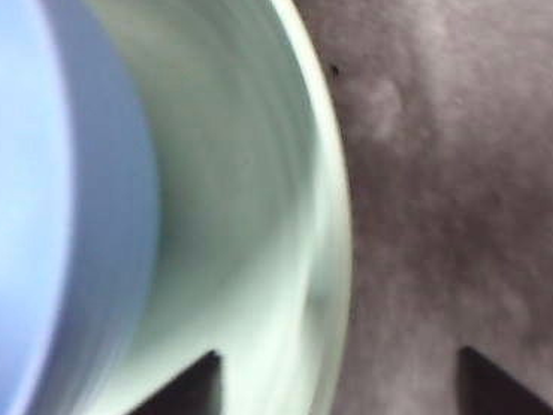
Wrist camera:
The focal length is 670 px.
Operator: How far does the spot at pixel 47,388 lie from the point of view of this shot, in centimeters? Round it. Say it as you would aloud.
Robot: Ten centimetres.
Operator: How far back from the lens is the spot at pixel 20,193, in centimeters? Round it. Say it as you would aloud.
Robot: Eighteen centimetres.
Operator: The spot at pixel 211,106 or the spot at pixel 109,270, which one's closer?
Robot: The spot at pixel 109,270.
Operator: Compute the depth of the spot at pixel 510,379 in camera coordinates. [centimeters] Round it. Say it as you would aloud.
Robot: Ten centimetres.
